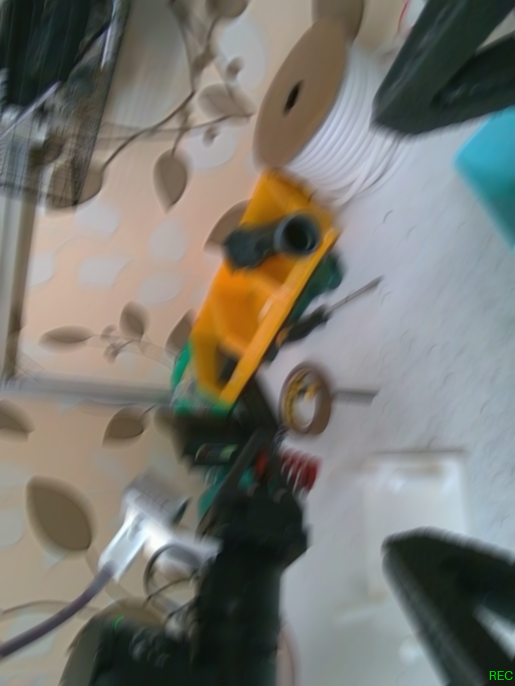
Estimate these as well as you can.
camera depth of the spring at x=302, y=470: 326 millimetres
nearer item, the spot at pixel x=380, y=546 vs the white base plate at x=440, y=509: the white base plate at x=440, y=509
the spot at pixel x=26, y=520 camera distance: 655 millimetres
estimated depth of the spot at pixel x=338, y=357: 539 millimetres
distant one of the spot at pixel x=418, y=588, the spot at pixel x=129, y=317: the spot at pixel x=129, y=317
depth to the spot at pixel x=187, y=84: 540 millimetres
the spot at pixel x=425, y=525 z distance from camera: 378 millimetres
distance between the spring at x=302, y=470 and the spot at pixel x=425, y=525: 147 millimetres
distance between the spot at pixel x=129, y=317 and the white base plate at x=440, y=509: 603 millimetres
